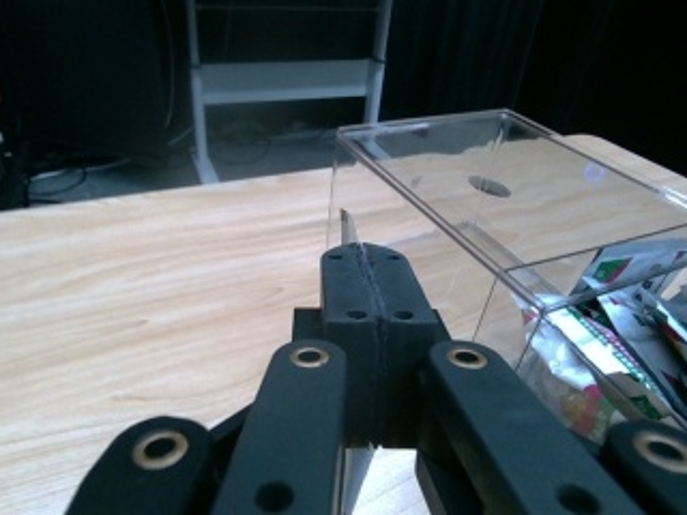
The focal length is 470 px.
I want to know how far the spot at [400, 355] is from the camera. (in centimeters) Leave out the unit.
8.3
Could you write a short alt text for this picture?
A black robotic gripper reaches over a table beside a clear container with colourful packets inside.
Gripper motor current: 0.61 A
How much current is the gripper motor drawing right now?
0.61 A
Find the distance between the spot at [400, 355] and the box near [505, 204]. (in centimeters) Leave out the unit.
34.0
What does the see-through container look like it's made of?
Clear plastic, perhaps acrylic
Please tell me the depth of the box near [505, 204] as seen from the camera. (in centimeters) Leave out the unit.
39.4
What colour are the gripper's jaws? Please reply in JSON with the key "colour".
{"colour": "black"}
